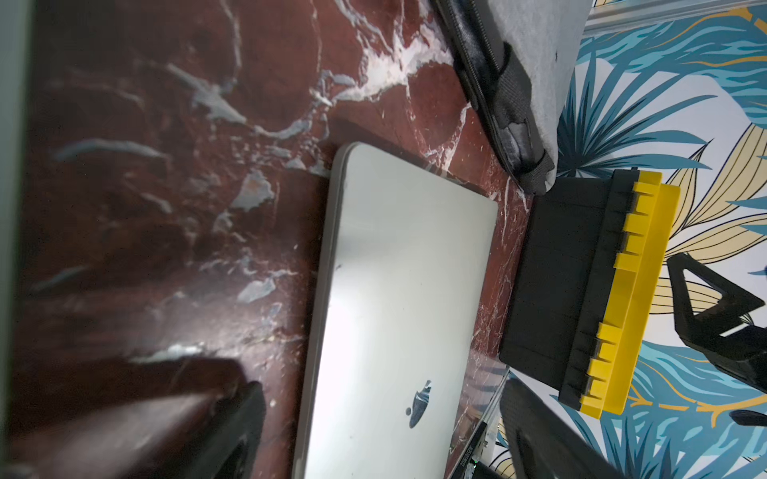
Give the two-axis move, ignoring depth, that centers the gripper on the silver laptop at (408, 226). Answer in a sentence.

0.014 metres to the right and 0.028 metres up should do it.

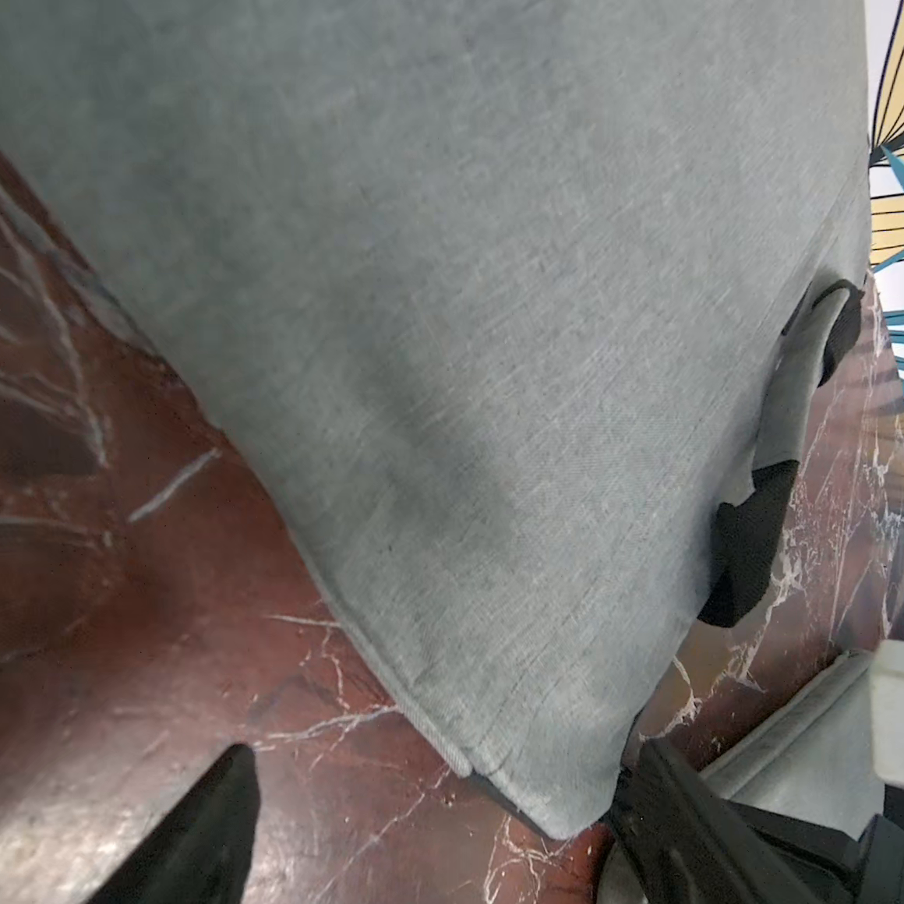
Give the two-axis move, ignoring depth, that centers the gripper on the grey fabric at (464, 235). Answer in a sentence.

0.004 metres to the right and 0.078 metres up should do it.

